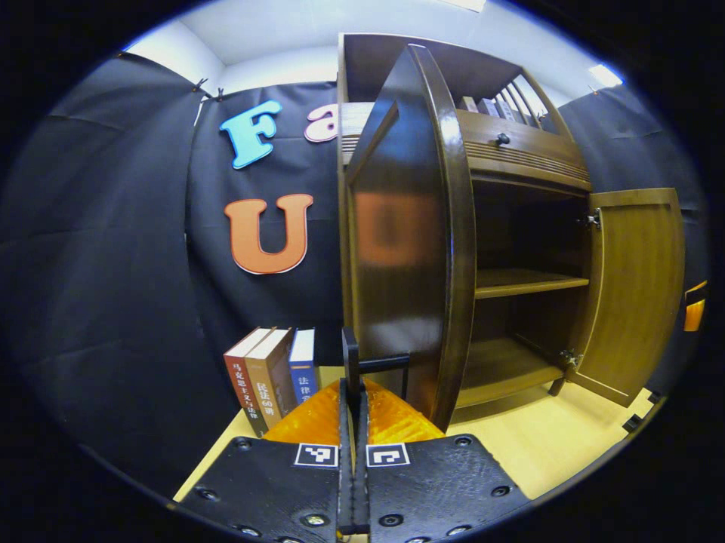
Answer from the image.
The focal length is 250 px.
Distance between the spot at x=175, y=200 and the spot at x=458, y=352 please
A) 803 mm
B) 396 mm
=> A) 803 mm
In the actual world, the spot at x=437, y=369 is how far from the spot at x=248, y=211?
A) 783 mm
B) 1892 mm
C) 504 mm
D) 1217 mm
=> A) 783 mm
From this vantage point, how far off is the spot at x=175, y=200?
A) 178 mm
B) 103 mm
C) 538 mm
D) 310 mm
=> C) 538 mm
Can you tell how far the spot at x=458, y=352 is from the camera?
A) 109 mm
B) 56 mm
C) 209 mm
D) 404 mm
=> A) 109 mm
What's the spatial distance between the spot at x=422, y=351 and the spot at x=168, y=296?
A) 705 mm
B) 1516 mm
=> A) 705 mm
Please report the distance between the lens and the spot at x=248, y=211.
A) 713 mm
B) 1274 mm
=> A) 713 mm
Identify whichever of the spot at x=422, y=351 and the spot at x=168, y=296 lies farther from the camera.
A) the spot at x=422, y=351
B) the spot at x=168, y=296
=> B) the spot at x=168, y=296
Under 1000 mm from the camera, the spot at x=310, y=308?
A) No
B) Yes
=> B) Yes
